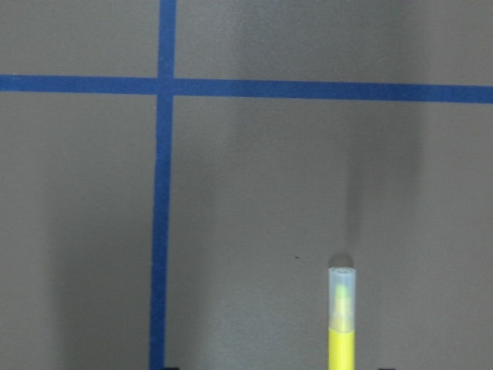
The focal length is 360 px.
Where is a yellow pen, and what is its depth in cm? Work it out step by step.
Position in the image: (341, 277)
Endpoints: (328, 318), (353, 318)
Size in the image = 353 - 328 = 25 px
Actual size: about 1.5 cm
Distance from the camera = focal length * actual size / size in the image = 360 * 1.5 / 25 = 21.6 cm
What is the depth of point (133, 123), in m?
0.219
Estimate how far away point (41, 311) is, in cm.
23.1
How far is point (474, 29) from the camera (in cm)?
20.7
